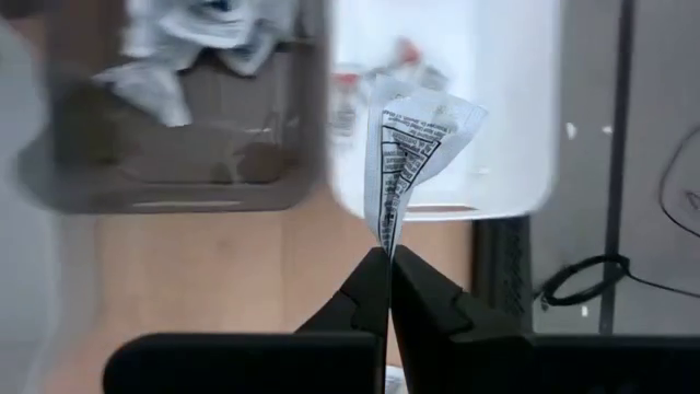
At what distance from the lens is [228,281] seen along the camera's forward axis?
257mm

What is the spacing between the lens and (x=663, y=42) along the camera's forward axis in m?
1.196

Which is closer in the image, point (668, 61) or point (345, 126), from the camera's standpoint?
point (345, 126)

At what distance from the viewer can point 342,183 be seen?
0.195 meters

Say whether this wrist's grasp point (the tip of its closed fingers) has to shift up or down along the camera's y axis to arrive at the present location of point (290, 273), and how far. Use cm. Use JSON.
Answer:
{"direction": "down", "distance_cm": 3.8}

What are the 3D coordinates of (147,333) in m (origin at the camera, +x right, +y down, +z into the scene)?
(-0.143, 0.094, 0.246)

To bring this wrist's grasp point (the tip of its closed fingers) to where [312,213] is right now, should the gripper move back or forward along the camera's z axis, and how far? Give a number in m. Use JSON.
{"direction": "forward", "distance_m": 0.159}

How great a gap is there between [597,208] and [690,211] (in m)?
0.375

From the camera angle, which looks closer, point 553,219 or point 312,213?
point 312,213

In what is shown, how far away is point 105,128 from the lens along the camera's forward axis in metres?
0.231

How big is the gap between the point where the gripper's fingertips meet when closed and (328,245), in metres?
0.166

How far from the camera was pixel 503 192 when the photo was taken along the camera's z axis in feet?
0.786

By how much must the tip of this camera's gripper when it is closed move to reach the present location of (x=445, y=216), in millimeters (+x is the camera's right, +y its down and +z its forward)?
(47, -8, 103)

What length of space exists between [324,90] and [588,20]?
1.271 metres

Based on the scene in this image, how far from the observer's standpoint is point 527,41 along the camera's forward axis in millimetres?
238

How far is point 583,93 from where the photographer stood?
114.0cm

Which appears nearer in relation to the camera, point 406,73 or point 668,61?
point 406,73

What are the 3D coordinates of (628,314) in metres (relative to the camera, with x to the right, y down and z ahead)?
(0.982, 0.410, 1.238)

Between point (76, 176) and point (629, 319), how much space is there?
1.603m

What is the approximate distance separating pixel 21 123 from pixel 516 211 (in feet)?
1.028

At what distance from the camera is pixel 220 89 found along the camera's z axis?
246 millimetres

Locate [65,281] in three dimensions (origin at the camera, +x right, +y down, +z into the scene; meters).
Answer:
(-0.189, 0.055, 0.232)

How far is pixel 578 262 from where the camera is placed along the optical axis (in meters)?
1.208

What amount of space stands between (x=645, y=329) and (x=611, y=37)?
3.350ft

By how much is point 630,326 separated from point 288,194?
149.5cm
